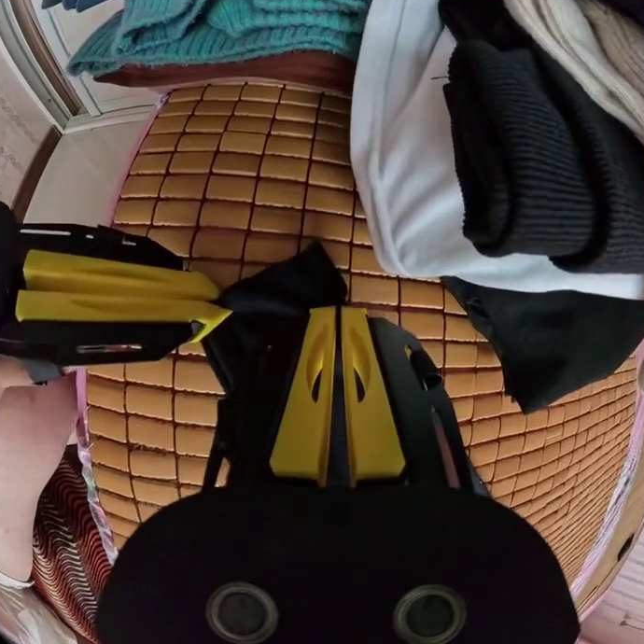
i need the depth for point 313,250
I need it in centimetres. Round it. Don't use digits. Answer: Nineteen centimetres.
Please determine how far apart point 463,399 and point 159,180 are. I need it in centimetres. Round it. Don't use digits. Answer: Thirty-three centimetres.
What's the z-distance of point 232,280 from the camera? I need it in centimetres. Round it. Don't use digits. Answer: Eighteen centimetres.
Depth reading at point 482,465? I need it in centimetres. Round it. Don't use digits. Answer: Twenty-one centimetres.
